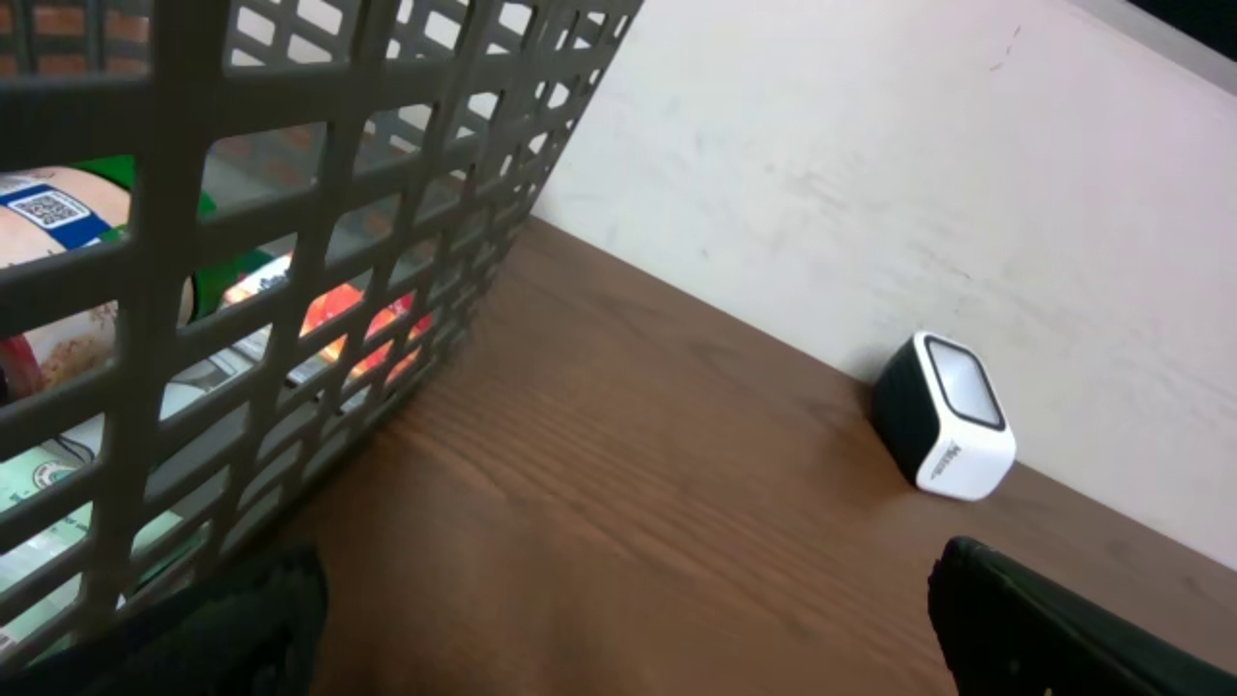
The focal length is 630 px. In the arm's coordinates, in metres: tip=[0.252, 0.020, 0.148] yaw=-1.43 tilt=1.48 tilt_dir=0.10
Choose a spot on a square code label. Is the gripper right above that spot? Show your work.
Square code label: pixel (39, 203)
Going straight down, the gripper lands: below the picture
Error right in the picture ≈ -0.166 m
Error up in the picture ≈ 0.118 m
Picture right, in the arm's axes = (cos(yaw), sin(yaw)) = (cos(-1.43), sin(-1.43)) = (0.140, -0.990)
Picture up, in the arm's axes = (-sin(yaw), cos(yaw)) = (0.990, 0.140)
Move = error right × picture right + error up × picture up = -0.166 × (0.140, -0.990) + 0.118 × (0.990, 0.140) = (0.094, 0.181) m
Target = tip + move = (0.252, 0.020) + (0.094, 0.181) = (0.346, 0.201) m
Length of the move = √(0.094² + 0.181²) = 0.204 m
Lined up (within 0.02 m)? 0.204 ≥ 0.02, so no
